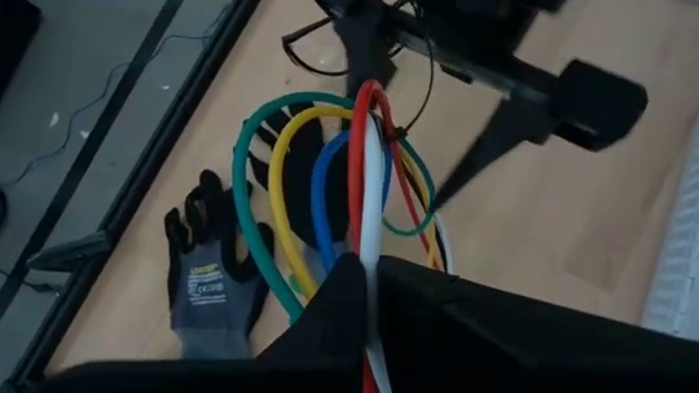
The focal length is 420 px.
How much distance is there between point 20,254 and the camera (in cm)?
151.6

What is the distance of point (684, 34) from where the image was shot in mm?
408

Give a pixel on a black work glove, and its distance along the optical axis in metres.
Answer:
(209, 276), 0.435 metres

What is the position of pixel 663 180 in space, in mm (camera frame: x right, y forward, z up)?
(282, 384, 14)

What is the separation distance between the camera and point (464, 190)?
0.42 meters

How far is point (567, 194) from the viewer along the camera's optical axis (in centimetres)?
39.7

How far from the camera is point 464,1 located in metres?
0.19

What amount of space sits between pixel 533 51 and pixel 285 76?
0.877 feet

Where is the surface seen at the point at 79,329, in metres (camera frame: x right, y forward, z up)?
(-0.313, 0.468, -0.154)

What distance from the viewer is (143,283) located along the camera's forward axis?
1.522 feet

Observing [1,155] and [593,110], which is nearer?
[593,110]

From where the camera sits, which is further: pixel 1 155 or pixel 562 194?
pixel 1 155

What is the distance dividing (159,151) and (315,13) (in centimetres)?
24.5

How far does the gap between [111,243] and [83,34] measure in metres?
1.64

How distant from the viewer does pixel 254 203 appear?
457mm

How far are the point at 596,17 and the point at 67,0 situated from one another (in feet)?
6.79

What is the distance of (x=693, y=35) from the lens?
0.41 meters

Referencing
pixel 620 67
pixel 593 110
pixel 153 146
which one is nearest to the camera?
pixel 593 110

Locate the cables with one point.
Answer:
(320, 198)
